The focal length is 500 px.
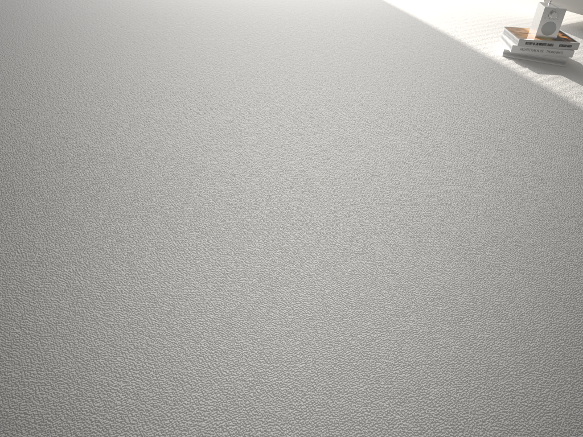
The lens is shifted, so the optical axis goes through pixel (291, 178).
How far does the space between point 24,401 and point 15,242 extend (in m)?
0.39

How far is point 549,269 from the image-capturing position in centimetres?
106

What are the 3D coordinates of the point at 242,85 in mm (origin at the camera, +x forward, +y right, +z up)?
(1781, -174, 330)

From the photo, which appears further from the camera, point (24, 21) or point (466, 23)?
point (466, 23)

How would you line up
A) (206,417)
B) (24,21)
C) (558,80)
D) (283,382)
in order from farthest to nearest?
1. (24,21)
2. (558,80)
3. (283,382)
4. (206,417)

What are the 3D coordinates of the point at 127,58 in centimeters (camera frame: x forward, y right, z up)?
(193, -63, 46)

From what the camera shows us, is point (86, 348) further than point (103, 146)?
No

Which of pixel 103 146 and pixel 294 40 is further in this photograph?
pixel 294 40

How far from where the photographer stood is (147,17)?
240cm

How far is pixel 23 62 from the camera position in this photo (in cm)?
182

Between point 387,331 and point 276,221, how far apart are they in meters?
0.36

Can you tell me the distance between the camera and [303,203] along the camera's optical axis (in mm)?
1201

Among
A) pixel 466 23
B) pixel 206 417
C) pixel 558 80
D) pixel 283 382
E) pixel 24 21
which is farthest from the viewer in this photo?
pixel 466 23

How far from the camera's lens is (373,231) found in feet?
3.69

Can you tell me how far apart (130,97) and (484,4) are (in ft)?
7.78

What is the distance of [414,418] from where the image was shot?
29.7 inches

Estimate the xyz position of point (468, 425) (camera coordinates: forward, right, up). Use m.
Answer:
(0.75, 0.26, -0.37)

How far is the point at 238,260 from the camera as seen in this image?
1020 mm

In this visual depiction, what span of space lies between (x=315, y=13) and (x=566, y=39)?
1.20 metres

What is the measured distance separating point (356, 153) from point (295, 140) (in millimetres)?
181

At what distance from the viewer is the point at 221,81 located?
5.90ft

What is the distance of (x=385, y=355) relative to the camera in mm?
847

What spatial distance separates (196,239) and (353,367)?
0.43 m
